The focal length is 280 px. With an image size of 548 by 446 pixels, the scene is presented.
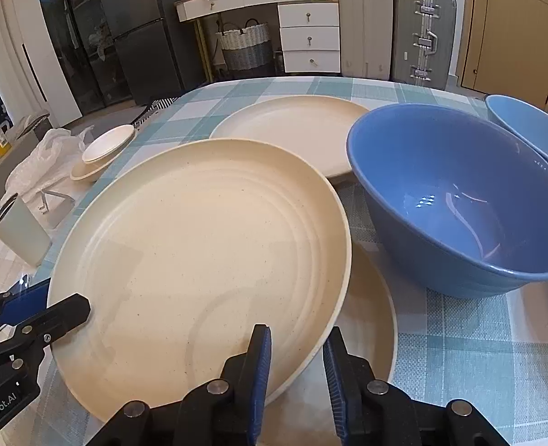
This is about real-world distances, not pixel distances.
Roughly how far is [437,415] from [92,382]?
17.6 centimetres

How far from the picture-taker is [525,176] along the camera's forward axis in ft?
0.54

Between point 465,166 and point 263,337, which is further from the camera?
point 465,166

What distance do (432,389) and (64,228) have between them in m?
0.48

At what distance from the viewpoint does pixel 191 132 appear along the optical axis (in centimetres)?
43.7

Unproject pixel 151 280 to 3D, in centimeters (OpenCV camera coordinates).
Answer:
(-8.5, 3.7, 17.5)

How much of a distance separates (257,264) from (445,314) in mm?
149

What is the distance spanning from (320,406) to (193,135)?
0.41m

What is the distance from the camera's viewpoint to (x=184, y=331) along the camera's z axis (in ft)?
0.49

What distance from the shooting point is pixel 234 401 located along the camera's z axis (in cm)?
6.6

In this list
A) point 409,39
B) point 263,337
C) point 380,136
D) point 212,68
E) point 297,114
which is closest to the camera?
point 263,337

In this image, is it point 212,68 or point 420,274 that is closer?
point 420,274

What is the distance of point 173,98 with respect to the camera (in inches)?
84.67

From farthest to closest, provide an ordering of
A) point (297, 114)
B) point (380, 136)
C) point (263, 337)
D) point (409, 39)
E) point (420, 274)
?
1. point (409, 39)
2. point (297, 114)
3. point (380, 136)
4. point (420, 274)
5. point (263, 337)

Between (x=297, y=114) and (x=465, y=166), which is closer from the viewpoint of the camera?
(x=465, y=166)

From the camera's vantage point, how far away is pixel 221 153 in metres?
0.22

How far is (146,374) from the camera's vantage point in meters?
0.13

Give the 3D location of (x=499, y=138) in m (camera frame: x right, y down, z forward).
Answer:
(0.200, -0.088, 0.184)

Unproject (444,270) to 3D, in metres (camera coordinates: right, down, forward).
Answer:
(0.088, 0.022, 0.124)

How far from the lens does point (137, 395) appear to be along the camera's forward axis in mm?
119

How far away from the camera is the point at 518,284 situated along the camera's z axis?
0.10 m

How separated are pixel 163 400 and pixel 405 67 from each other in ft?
6.78

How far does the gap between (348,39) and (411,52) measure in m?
0.42
